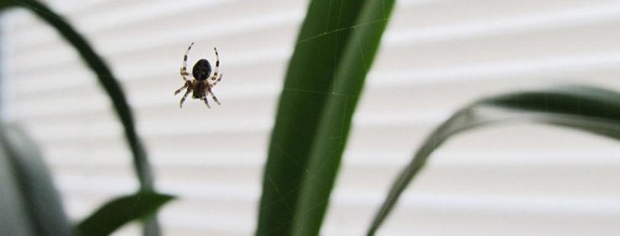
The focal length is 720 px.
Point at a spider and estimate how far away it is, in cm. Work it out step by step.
Position in the image: (200, 79)
Edges: (195, 99), (214, 47)
Apparent span = sqrt((214 - 195)**2 + (99 - 47)**2) = 55 px
Actual span ~ 1.3 cm
Depth = focal length * actual span / apparent span = 720 * 1.3 / 55 = 17.0 cm
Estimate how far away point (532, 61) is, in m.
0.16
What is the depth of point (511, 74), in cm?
16.7
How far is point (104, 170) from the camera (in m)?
0.23
